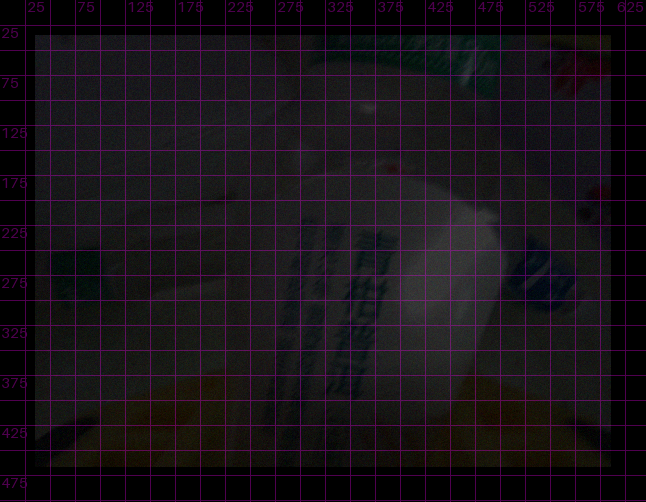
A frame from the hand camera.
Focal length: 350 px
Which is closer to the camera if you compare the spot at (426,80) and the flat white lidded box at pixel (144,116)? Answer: the spot at (426,80)
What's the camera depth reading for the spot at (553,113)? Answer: 56 centimeters
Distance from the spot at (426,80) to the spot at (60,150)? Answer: 21 centimeters
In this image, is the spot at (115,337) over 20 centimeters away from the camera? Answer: yes
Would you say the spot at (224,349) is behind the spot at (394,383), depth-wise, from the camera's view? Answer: yes
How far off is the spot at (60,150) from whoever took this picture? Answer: 20 centimeters
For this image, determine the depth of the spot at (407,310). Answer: 6 centimeters
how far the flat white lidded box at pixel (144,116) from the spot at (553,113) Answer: 61 centimeters
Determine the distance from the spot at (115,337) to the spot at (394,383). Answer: 25 centimeters
